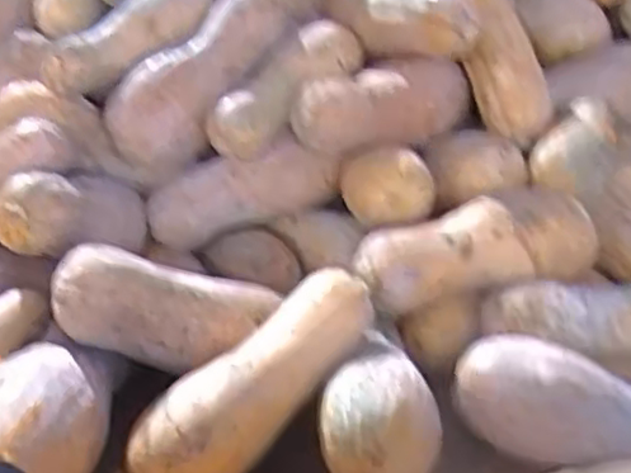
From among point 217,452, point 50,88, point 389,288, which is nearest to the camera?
point 217,452

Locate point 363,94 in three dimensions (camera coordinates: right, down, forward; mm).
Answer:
(79, -232, 1353)

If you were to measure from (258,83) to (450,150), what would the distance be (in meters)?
0.359

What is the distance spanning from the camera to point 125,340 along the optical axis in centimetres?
110.8

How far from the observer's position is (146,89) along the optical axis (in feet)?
4.451

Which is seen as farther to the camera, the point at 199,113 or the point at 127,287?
the point at 199,113

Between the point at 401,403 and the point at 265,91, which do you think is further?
the point at 265,91

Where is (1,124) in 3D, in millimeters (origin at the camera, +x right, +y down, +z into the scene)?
(-498, -177, 1316)

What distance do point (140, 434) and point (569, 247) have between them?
714 millimetres

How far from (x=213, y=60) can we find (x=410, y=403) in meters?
0.678

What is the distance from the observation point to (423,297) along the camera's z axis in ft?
4.033

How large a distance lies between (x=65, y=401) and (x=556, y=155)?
2.998 feet

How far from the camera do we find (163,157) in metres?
1.412

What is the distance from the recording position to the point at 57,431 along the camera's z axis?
3.297 feet

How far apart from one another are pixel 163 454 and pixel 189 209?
53.9 cm

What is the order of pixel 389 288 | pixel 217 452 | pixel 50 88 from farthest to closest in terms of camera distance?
1. pixel 50 88
2. pixel 389 288
3. pixel 217 452

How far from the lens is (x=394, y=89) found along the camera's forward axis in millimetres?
1418

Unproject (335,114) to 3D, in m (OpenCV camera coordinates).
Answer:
(0.034, -0.201, 1.365)

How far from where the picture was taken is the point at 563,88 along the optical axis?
1633 mm

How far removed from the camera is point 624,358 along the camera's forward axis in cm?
125.0

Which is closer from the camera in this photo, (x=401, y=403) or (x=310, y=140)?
(x=401, y=403)

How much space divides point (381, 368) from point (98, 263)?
404 mm

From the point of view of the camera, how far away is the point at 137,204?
1.363 meters
